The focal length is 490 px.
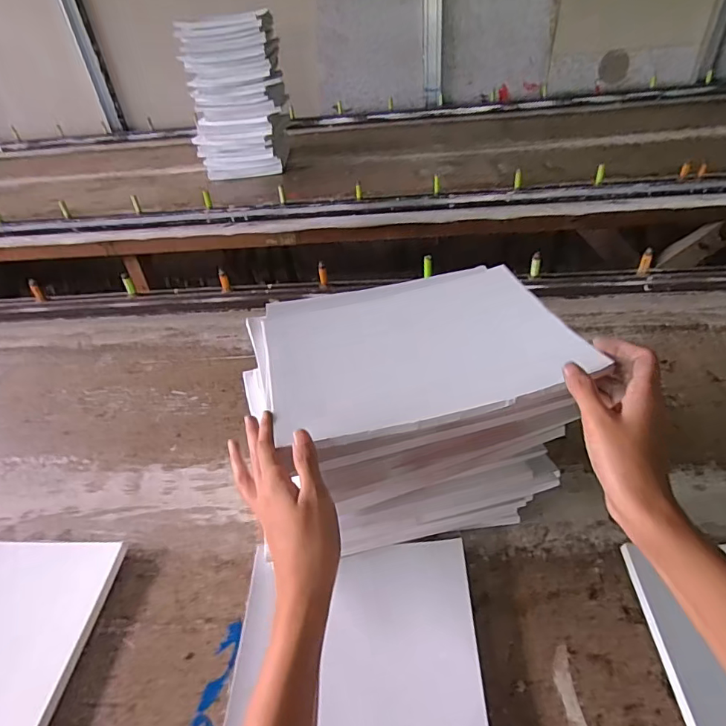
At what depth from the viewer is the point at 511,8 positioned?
1.87 meters

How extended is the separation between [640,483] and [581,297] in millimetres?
634

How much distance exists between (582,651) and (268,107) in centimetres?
139.8

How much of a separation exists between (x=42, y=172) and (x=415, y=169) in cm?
137.1

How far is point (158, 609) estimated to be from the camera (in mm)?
507

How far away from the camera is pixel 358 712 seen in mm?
411

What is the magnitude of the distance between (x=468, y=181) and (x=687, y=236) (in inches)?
21.78

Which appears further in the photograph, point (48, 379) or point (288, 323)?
point (48, 379)

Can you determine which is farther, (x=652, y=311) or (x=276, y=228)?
(x=276, y=228)

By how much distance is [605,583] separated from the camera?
0.49 metres

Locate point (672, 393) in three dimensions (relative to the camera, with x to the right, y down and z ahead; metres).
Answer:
(0.425, 0.042, 0.672)

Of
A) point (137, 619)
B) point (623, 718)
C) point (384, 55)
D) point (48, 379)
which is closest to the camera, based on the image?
point (623, 718)

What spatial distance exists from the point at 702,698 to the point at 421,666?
0.726ft

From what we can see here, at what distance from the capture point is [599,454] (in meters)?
0.32

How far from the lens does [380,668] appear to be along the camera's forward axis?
0.43 metres

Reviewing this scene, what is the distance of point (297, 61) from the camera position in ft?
6.60

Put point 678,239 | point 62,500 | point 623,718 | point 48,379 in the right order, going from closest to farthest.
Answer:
point 623,718 → point 62,500 → point 48,379 → point 678,239

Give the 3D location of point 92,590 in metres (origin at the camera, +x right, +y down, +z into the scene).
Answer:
(-0.287, 0.242, 0.519)

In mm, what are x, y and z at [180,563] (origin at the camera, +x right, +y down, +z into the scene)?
(-203, 223, 544)

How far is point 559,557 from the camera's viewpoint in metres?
0.52

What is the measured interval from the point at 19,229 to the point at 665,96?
2.12 meters

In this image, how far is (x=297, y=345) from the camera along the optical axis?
47.9 centimetres
